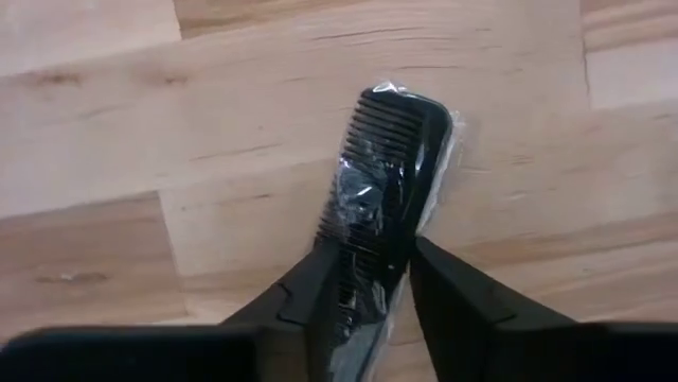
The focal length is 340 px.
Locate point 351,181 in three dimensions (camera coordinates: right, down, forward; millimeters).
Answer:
(2, -3, 104)

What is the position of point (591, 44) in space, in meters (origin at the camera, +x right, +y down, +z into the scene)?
(0.072, -0.043, 0.099)

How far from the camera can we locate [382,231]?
10.3 centimetres

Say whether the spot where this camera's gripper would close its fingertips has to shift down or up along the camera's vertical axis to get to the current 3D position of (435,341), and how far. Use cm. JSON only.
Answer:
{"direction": "down", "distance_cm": 1.8}

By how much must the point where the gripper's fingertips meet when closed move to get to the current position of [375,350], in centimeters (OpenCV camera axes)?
(-0.1, 3.3, 0.2)

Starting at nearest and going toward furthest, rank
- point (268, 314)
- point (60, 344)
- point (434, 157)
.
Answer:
point (60, 344), point (268, 314), point (434, 157)

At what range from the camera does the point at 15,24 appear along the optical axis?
4.17 inches

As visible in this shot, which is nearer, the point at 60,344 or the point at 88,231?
the point at 60,344

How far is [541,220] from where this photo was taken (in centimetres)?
10.7

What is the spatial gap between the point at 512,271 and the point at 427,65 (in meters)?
0.07

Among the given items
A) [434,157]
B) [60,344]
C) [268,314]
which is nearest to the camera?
[60,344]

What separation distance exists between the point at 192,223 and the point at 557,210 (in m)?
0.12

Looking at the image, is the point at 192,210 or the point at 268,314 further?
the point at 192,210

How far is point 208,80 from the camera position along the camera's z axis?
0.346 feet

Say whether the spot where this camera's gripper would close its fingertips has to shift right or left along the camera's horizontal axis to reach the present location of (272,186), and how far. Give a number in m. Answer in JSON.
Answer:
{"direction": "left", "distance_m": 0.034}

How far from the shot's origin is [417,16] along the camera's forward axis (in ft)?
0.33

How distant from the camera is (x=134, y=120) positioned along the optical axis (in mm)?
108

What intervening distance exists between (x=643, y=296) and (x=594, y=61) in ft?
0.25

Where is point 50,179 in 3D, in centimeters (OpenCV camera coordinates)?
(-9.8, -0.4, 11.2)

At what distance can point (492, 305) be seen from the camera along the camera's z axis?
64 millimetres

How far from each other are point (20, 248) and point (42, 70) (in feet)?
0.20

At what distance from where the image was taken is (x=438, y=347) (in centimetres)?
8.2

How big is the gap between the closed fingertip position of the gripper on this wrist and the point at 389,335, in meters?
0.03

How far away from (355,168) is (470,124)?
3.8cm

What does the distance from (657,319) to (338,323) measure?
0.337 feet

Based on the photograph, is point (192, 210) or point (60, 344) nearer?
point (60, 344)

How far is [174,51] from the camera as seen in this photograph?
4.13 inches
